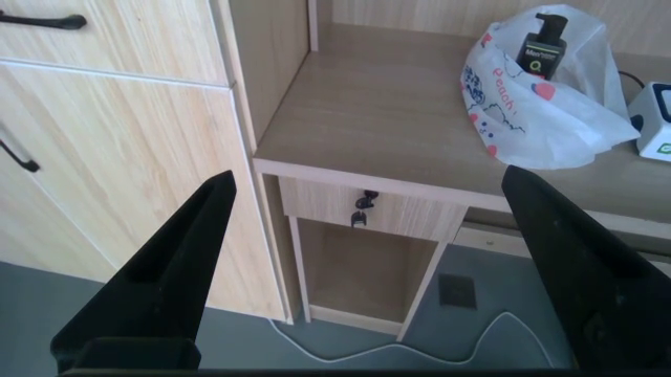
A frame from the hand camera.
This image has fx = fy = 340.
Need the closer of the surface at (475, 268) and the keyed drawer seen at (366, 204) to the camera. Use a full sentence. In the depth comparison of the surface at (475, 268) and the keyed drawer seen at (366, 204), the closer one is the keyed drawer seen at (366, 204).
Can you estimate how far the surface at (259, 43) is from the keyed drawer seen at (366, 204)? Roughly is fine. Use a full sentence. Measured point to point, the keyed drawer seen at (366, 204) and the surface at (259, 43) are 10 inches apart.
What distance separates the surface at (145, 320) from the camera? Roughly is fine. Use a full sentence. Seen from the camera, the surface at (145, 320) lies at a depth of 3 inches.
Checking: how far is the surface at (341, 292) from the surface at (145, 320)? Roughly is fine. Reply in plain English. Straight-line distance, the surface at (341, 292) to the surface at (145, 320): 34 inches.
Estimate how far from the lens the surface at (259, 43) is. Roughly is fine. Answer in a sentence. The camera's distance to the surface at (259, 43) comes out to 17 inches.
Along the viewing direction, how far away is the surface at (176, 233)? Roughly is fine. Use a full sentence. Seen from the camera, the surface at (176, 233) lies at a depth of 4 inches.
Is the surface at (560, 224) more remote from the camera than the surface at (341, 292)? Nope.
